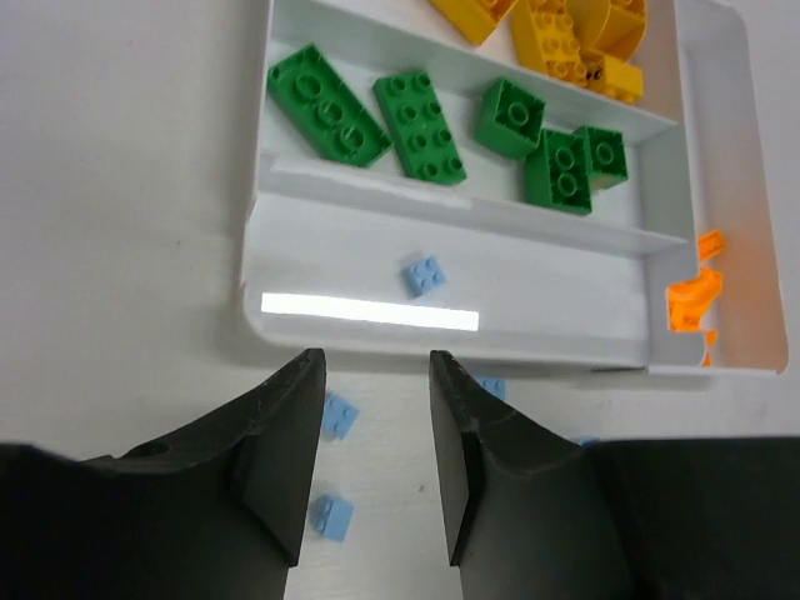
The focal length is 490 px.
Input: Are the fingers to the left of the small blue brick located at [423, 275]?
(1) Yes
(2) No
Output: 1
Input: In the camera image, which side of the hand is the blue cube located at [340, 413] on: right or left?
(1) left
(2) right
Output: 1
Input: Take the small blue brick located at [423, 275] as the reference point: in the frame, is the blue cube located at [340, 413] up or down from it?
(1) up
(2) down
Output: 2
